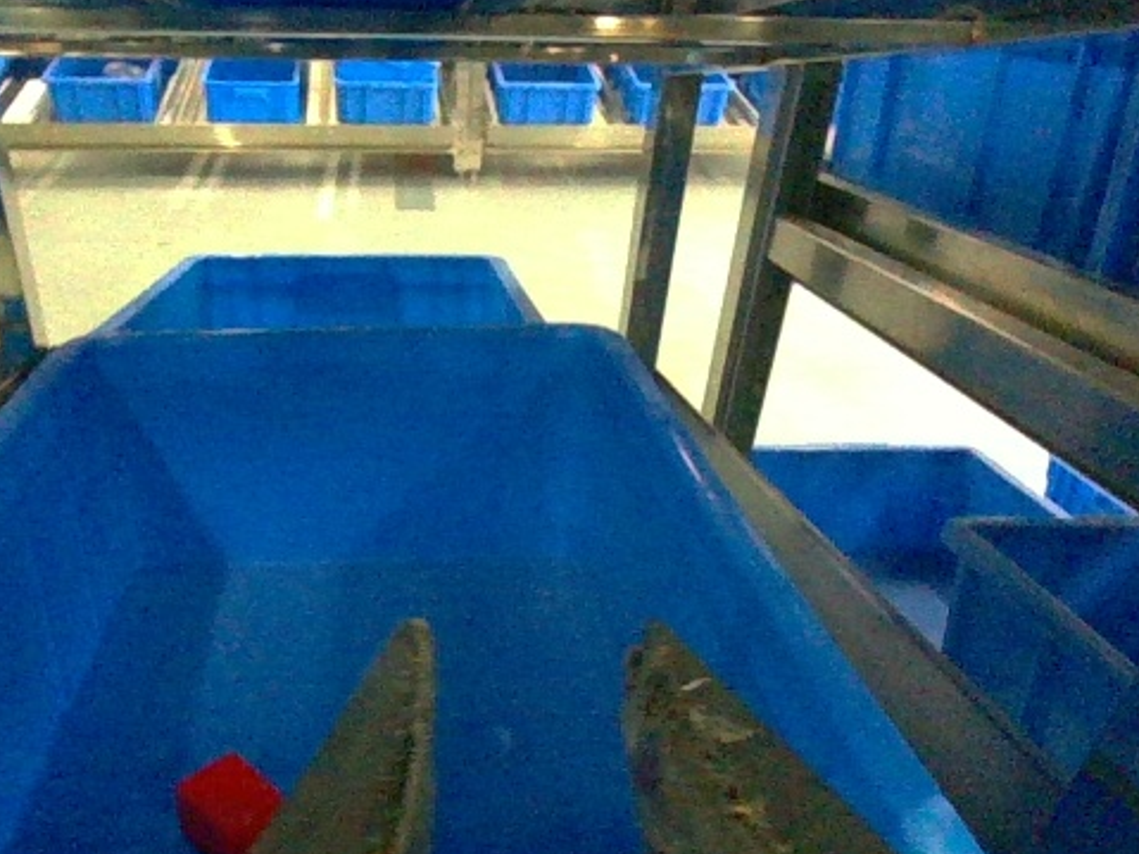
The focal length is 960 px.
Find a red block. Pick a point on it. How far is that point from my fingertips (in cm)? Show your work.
Where the fingertips would meet: at (519, 673), depth ~ 10.1 cm
Red block: at (229, 807), depth ~ 40.2 cm
Ahead = object depth - fingertip depth = 40.2 - 10.1 = 30.1 cm
Right of the fingertips ~ -9.5 cm
Down from the fingertips ~ 12.4 cm
Total distance = sqrt(ahead**2 + right**2 + down**2) = sqrt(30.1**2 + (-9.5)**2 + 12.4**2) = 33.9 cm
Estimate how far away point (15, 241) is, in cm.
93.1
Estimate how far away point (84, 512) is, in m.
0.518
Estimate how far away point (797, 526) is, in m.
0.668
